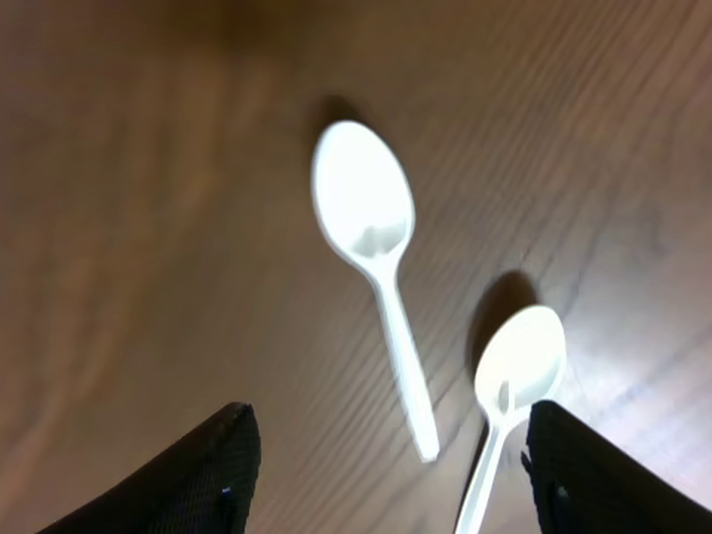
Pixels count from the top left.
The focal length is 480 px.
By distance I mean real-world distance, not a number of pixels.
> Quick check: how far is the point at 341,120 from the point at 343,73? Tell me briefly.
roughly 0.7 in
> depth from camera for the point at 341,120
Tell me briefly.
Roughly 7.5 in.
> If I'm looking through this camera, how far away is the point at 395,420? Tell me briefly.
That's 9.1 in.
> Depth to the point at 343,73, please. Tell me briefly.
Roughly 7.3 in.
